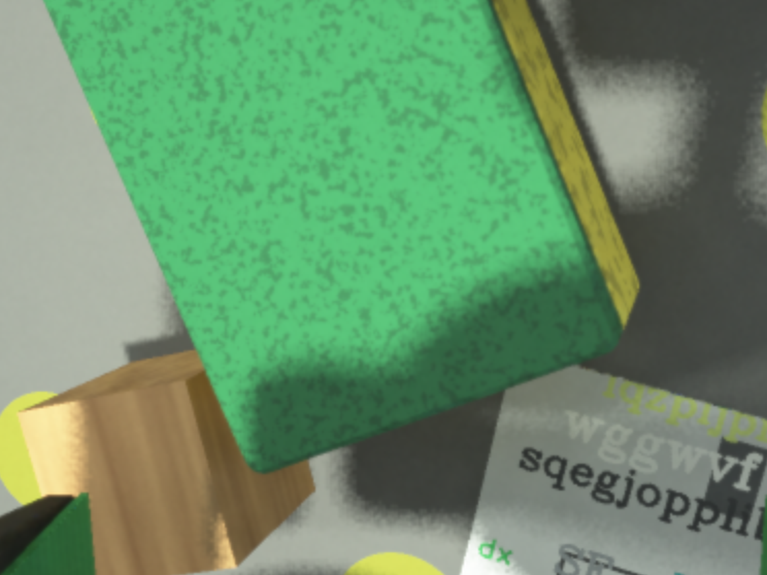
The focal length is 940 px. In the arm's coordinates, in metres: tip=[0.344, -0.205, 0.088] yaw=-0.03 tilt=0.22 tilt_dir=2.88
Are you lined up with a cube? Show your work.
Cube: pixel (157, 470)
Spot straight below the gripper: (482, 462)
Error right in the image: about -0.045 m
Error up in the image: about 0.007 m
Image right, in the arm's axes = (cos(yaw), sin(yaw)) = (cos(-0.03), sin(-0.03)) = (1.000, -0.030)
Image up, in the arm's axes = (-sin(yaw), cos(yaw)) = (0.030, 1.000)
Move = error right * image right + error up * image up = -0.045 * (1.000, -0.030) + 0.007 * (0.030, 1.000) = (-0.045, 0.008) m
Target = tip + move = (0.344, -0.205) + (-0.045, 0.008) = (0.299, -0.197) m
Length of the move = sqrt((-0.045)^2 + 0.008^2) = 0.046 m
Lined up (within 0.02 m)? 0.046 >= 0.02, so no
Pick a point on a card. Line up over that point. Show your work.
Card: pixel (673, 534)
Spot straight below the gripper: (482, 462)
Error right in the image: about 0.034 m
Error up in the image: about -0.009 m
Image right, in the arm's axes = (cos(yaw), sin(yaw)) = (cos(-0.03), sin(-0.03)) = (1.000, -0.030)
Image up, in the arm's axes = (-sin(yaw), cos(yaw)) = (0.030, 1.000)
Move = error right * image right + error up * image up = 0.034 * (1.000, -0.030) + (-0.009) * (0.030, 1.000) = (0.034, -0.010) m
Target = tip + move = (0.344, -0.205) + (0.034, -0.010) = (0.378, -0.215) m
Length of the move = sqrt(0.034^2 + (-0.010)^2) = 0.035 m
Lined up already (within 0.02 m)? 0.035 >= 0.02, so no
